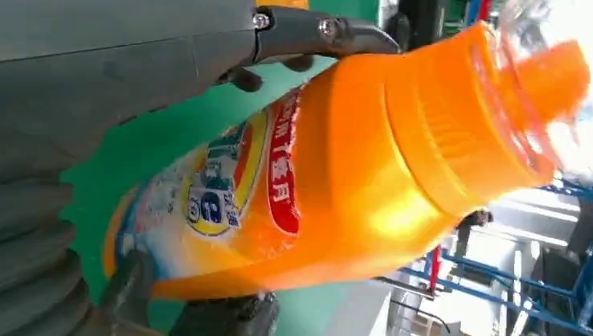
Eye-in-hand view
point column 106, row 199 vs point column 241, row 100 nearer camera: point column 106, row 199
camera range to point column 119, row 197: 0.300 meters
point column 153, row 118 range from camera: 0.322 meters
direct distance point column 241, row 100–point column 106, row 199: 0.196 meters
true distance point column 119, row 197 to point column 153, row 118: 0.077 meters
